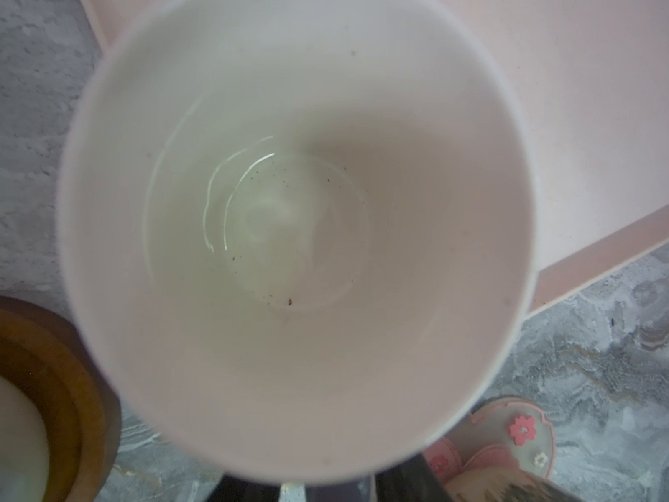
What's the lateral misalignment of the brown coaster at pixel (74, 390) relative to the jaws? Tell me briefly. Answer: Estimate: 10.2 centimetres left.
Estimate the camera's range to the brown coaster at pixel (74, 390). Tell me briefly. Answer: Its depth is about 11.4 centimetres.
